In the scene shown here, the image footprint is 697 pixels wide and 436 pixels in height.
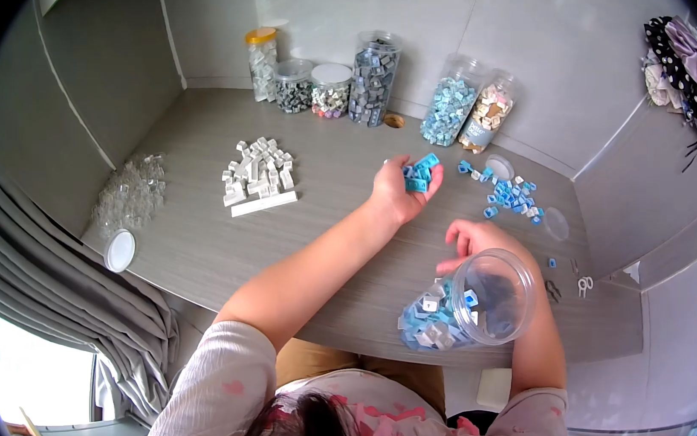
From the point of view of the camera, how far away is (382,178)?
1.142 ft

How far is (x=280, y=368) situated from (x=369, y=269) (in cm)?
27.1

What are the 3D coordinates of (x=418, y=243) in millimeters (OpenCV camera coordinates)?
(115, 41, 418)

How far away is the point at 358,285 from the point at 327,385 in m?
0.18

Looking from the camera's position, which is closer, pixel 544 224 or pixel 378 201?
pixel 378 201

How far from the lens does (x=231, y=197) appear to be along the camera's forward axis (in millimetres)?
424

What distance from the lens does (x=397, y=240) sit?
0.42 metres

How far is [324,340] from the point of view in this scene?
1.115 feet

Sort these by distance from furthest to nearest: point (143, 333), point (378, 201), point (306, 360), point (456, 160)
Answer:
1. point (143, 333)
2. point (456, 160)
3. point (306, 360)
4. point (378, 201)

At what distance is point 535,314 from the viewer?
0.27m

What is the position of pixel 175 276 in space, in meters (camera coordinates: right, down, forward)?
(-0.278, 0.089, 0.346)

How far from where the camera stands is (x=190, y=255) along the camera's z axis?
366 mm

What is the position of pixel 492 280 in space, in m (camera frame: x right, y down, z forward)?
(0.171, 0.072, 0.272)

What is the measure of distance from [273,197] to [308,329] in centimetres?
22.1

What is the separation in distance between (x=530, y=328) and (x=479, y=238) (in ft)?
0.50

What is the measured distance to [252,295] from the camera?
0.915ft

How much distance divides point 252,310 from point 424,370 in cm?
40.1

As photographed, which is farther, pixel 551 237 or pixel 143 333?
pixel 143 333

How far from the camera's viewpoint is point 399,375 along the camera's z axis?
0.44 metres

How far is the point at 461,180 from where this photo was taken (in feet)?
1.65

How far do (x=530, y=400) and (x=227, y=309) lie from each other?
0.42m

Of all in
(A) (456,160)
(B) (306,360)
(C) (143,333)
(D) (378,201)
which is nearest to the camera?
(D) (378,201)
